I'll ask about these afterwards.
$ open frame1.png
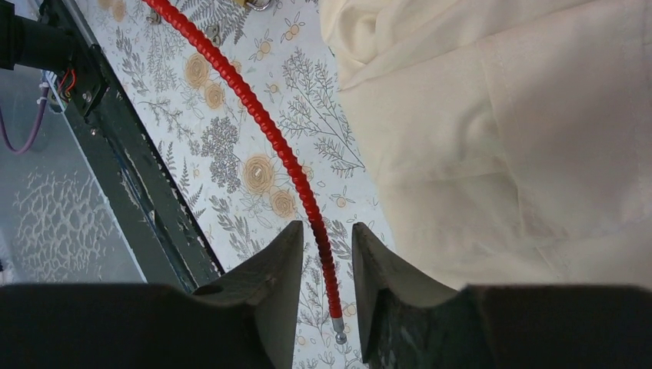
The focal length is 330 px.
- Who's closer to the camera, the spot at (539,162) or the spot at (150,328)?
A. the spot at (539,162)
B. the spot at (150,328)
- B
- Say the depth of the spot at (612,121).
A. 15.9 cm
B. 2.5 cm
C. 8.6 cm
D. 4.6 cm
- A
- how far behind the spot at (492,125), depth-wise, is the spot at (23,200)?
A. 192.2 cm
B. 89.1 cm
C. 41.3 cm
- C
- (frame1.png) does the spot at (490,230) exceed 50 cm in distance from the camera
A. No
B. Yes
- A
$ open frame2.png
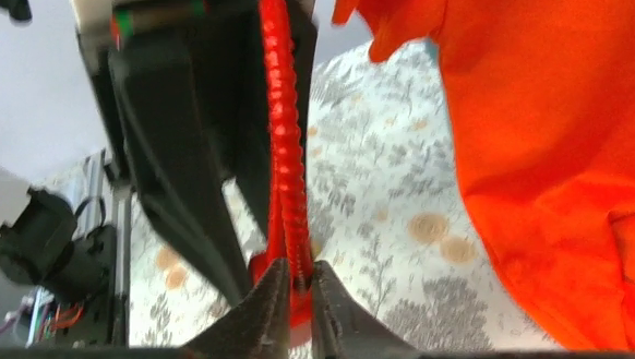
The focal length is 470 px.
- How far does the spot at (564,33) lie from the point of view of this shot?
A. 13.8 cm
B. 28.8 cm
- B
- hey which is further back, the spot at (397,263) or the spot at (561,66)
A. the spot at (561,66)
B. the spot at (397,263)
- B
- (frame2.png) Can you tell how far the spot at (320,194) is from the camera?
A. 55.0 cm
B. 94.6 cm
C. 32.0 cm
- A
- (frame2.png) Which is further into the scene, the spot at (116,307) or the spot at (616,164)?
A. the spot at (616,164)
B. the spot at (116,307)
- B
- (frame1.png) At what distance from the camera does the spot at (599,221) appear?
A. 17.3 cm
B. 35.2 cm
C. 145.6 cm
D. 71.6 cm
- A
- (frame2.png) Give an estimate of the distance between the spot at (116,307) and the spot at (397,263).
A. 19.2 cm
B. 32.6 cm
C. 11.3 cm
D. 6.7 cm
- B
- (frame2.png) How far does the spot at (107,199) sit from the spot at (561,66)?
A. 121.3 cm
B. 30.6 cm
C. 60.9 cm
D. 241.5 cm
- C
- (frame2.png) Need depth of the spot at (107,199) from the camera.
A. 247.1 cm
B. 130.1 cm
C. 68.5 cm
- C
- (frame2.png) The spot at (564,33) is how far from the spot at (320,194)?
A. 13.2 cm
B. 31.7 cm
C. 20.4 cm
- B
